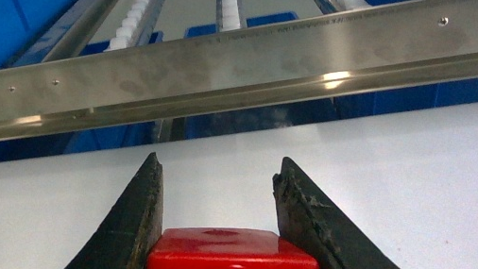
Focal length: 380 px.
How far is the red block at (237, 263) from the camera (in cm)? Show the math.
Physical size ≈ 3.3 cm
Opposite edges: (147, 263), (317, 263)
Apparent size = 317 - 147 = 170 px
Depth = focal length · physical size / apparent size = 380 · 3.3 / 170 = 7.4 cm
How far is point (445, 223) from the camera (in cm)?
37.2
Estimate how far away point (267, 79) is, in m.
0.418
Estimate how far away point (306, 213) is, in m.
0.074
